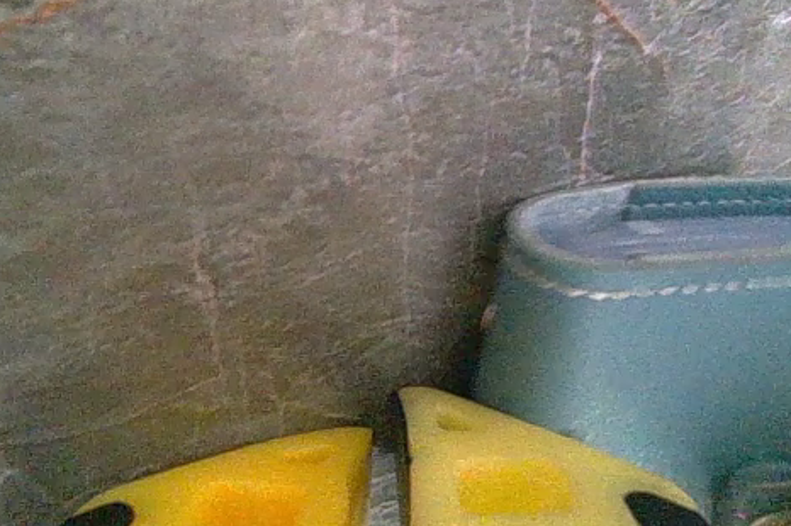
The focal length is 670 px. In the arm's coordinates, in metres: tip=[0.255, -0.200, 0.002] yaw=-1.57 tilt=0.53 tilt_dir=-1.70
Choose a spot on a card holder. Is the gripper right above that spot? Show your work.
Card holder: pixel (701, 343)
Where the gripper would land: (378, 421)
Error right in the picture ≈ 0.032 m
Error up in the picture ≈ 0.018 m
Picture right, in the arm's axes = (cos(yaw), sin(yaw)) = (cos(-1.57), sin(-1.57)) = (0.001, -1.000)
Picture up, in the arm's axes = (-sin(yaw), cos(yaw)) = (1.000, 0.001)
Move = error right × picture right + error up × picture up = 0.032 × (0.001, -1.000) + 0.018 × (1.000, 0.001) = (0.018, -0.032) m
New position = tip + move = (0.255, -0.200) + (0.018, -0.032) = (0.273, -0.232) m
Length of the move = √(0.018² + (-0.032)²) = 0.037 m
Lined up (within 0.02 m)? 0.037 ≥ 0.02, so no
